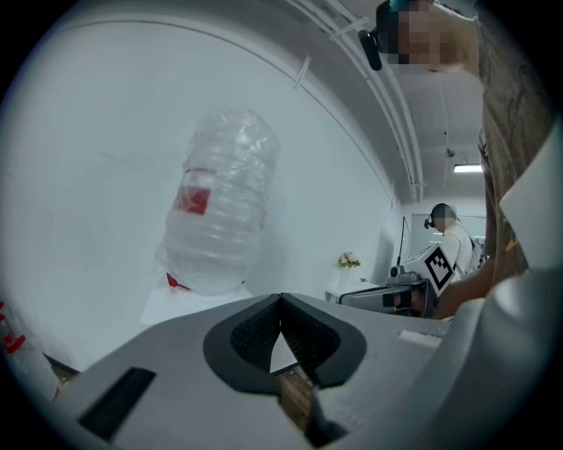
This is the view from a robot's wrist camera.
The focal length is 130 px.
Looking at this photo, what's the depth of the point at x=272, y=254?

Approx. 65.1 cm.

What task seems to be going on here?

Someone seems to be using a gripper to handle things at a table, though the exact task isn't clear.

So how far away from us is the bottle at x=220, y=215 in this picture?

Approx. 26.8 cm.

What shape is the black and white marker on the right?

A square, tilted like a diamond

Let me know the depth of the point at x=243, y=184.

Approx. 29.2 cm.

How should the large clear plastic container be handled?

Gently, without squeezing too hard

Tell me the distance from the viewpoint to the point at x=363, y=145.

Approx. 132.5 cm.

